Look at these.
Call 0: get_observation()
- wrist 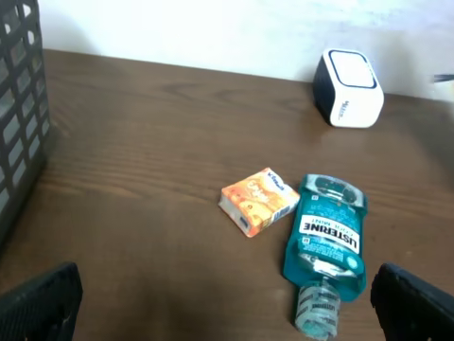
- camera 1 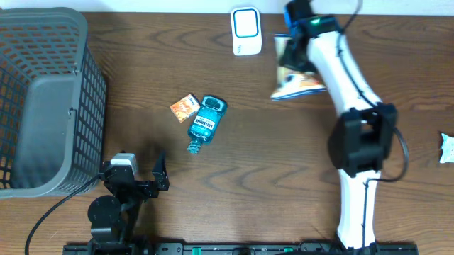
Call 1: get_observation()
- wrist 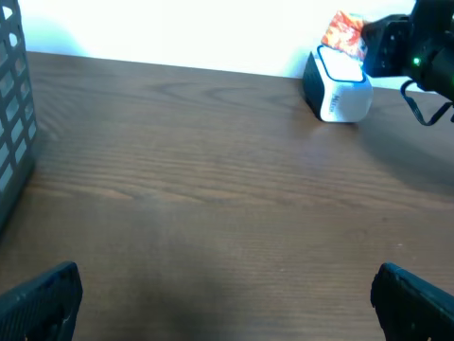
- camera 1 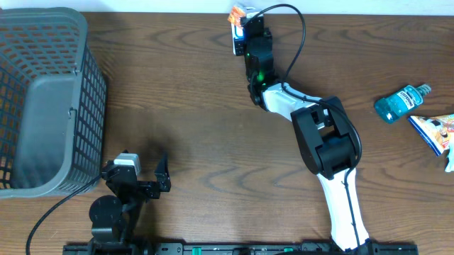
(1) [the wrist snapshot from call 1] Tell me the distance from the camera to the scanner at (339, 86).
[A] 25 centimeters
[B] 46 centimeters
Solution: [B] 46 centimeters
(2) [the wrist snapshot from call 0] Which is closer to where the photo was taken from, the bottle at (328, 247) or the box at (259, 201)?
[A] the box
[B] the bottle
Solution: [B] the bottle
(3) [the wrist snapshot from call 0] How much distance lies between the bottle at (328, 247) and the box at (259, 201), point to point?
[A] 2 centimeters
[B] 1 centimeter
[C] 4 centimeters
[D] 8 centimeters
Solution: [D] 8 centimeters
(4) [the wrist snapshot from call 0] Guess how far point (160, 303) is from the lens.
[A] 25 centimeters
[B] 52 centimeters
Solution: [A] 25 centimeters
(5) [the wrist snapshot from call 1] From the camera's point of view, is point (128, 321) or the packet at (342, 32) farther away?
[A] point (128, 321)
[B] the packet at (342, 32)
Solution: [B] the packet at (342, 32)
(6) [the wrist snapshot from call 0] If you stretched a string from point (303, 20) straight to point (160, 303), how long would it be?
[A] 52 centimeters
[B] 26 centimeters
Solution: [A] 52 centimeters
